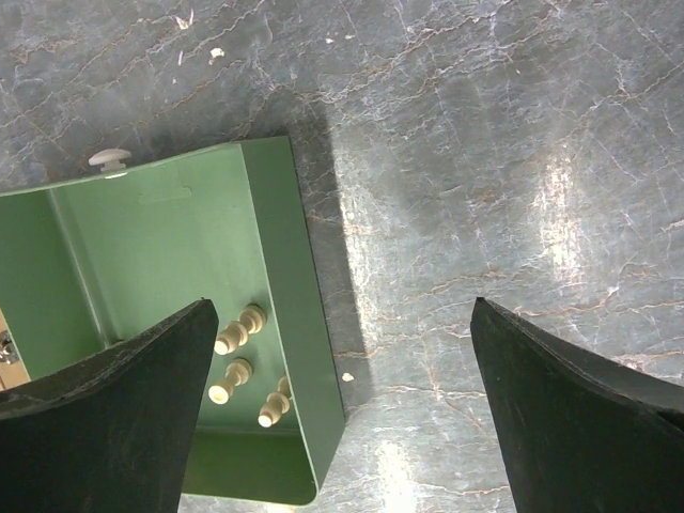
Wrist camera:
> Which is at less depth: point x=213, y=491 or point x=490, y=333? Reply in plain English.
Point x=490, y=333 is nearer.
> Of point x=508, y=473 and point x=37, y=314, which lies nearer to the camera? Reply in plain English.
I'd say point x=508, y=473.
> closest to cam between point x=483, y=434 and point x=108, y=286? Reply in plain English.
Point x=483, y=434, I think.
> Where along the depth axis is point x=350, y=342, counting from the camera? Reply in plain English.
I'd say 28.2 cm.
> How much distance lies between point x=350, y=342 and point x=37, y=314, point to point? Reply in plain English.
About 20.0 cm apart.
